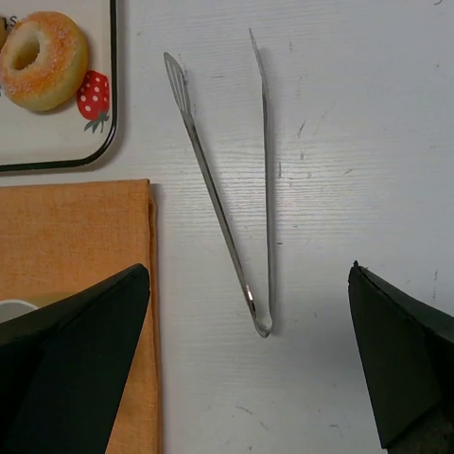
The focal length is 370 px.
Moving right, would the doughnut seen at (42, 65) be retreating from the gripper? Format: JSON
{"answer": false}
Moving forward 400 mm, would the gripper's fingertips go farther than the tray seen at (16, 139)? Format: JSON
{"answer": true}
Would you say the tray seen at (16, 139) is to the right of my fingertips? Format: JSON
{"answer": false}
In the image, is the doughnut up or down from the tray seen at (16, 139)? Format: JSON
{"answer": "up"}
